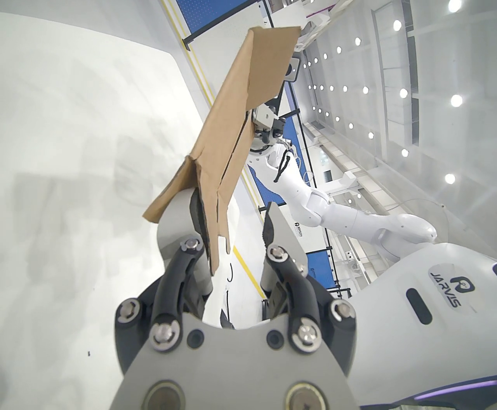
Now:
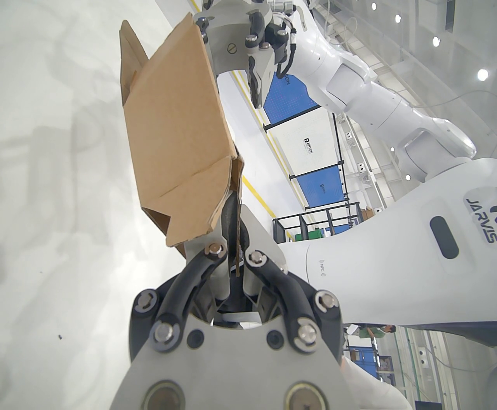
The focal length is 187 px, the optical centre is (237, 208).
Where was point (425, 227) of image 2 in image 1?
[402, 298]
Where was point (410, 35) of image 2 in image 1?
[381, 148]
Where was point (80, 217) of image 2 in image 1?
[128, 251]
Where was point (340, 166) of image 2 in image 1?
[329, 251]
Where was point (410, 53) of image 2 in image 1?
[383, 161]
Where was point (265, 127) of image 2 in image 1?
[259, 209]
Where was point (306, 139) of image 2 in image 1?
[297, 224]
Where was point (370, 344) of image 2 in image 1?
out of view
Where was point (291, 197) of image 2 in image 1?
hidden
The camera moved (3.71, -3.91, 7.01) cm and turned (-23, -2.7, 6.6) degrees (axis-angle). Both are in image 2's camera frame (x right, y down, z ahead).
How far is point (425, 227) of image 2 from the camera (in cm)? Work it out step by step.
In image 1: (402, 298)
Lens distortion: too large to triangulate
Depth ~ 29.2 cm
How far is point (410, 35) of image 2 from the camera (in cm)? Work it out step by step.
In image 1: (381, 148)
Lens distortion: too large to triangulate
Depth ~ 331.0 cm
